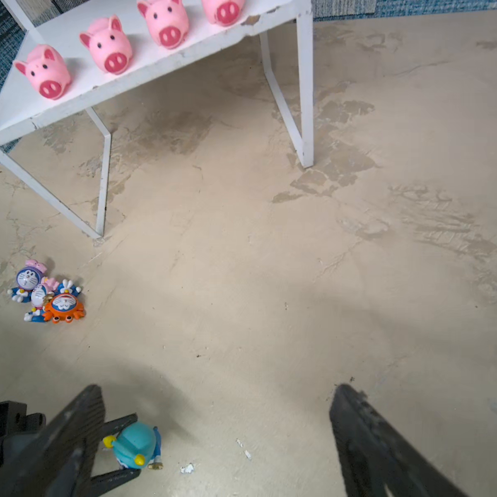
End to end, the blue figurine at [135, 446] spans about 3.6 cm.
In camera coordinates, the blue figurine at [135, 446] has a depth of 19.3 cm.
